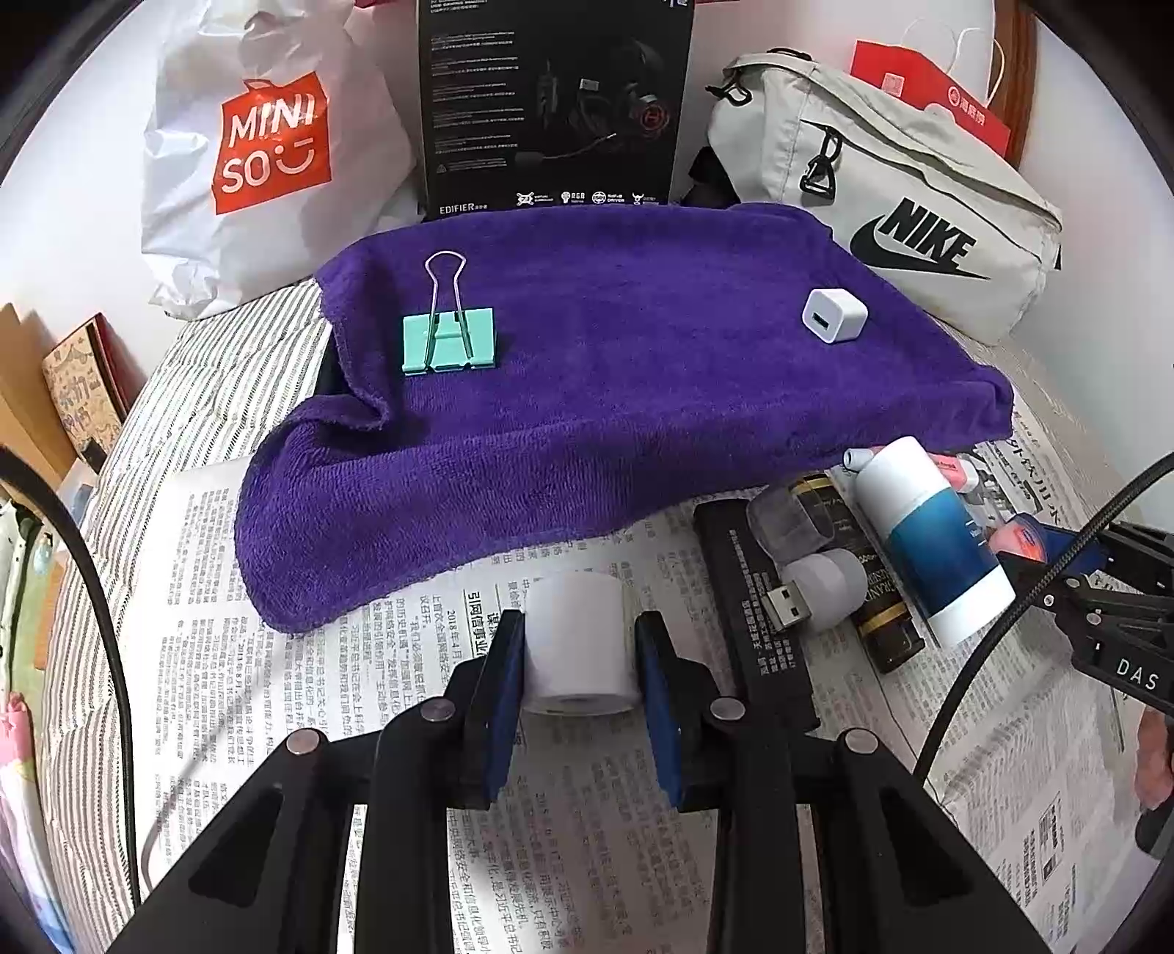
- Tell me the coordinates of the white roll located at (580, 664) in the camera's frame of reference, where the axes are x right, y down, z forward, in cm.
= (0.0, 3.5, 9.7)
